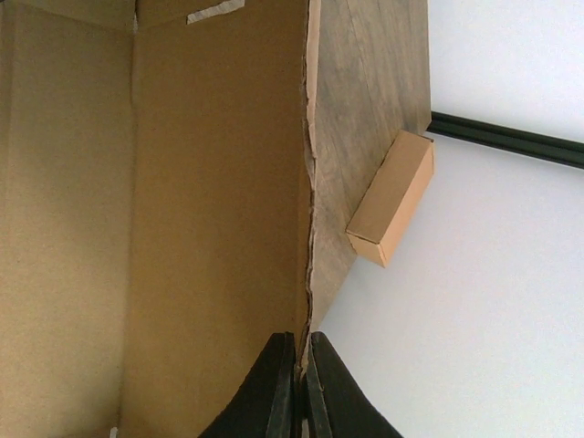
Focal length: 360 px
**What's the camera's distance to the spot at pixel (59, 213)? Tell me briefly.**
The depth of the spot at pixel (59, 213) is 5.7 inches.

**What's the camera's distance to the spot at pixel (500, 370)? Tell me briefly.**
The depth of the spot at pixel (500, 370) is 19.9 inches.

**What's the camera's distance to the spot at pixel (231, 296)? Tell me briefly.**
The depth of the spot at pixel (231, 296) is 5.1 inches.

**What's the camera's distance to the spot at pixel (249, 268)? Tell me briefly.**
The depth of the spot at pixel (249, 268) is 4.9 inches.

**What's the camera's distance to the spot at pixel (225, 57)? Tell me briefly.**
The depth of the spot at pixel (225, 57) is 5.0 inches.

**What's the camera's distance to the spot at pixel (342, 291)? Tell me briefly.**
The depth of the spot at pixel (342, 291) is 24.7 inches.

